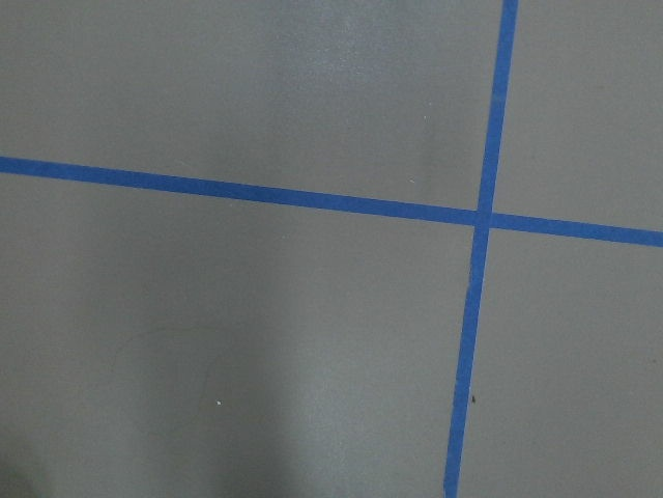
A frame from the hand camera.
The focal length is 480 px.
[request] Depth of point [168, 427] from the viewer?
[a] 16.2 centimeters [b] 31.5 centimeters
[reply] [b] 31.5 centimeters
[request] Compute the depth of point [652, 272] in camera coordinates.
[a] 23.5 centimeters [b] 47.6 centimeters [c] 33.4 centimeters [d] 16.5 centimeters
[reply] [c] 33.4 centimeters
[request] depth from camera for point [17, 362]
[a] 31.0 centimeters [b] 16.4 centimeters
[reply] [a] 31.0 centimeters
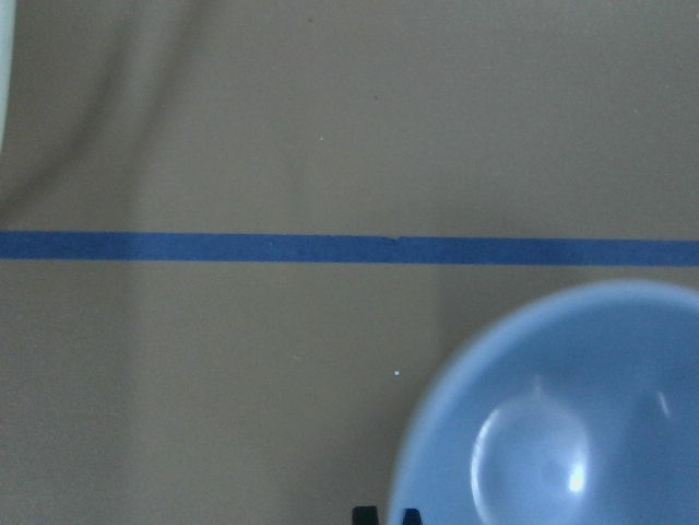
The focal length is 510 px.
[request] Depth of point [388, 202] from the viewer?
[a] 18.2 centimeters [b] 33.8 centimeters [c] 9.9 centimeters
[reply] [a] 18.2 centimeters
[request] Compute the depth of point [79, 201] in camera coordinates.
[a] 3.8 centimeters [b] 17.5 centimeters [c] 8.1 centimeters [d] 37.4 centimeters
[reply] [b] 17.5 centimeters
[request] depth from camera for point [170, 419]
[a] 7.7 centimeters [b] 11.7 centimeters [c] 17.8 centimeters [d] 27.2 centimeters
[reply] [c] 17.8 centimeters
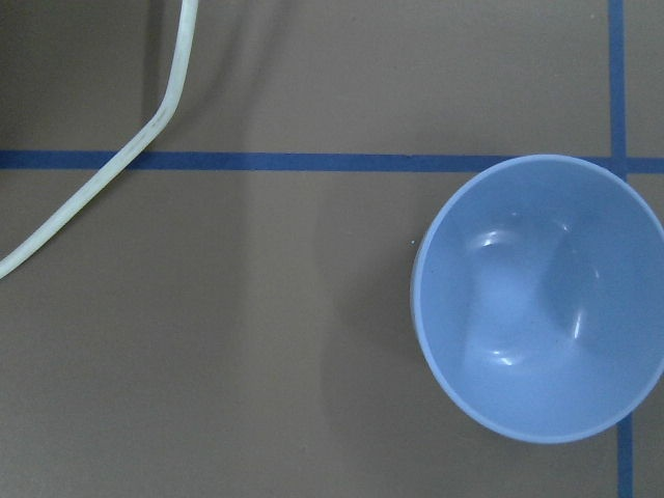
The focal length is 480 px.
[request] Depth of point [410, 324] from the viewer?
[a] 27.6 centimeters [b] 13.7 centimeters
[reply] [a] 27.6 centimeters
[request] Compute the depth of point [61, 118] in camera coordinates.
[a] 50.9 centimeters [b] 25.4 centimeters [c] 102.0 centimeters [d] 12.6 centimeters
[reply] [b] 25.4 centimeters
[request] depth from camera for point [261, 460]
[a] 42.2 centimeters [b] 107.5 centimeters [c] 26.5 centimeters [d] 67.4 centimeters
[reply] [c] 26.5 centimeters
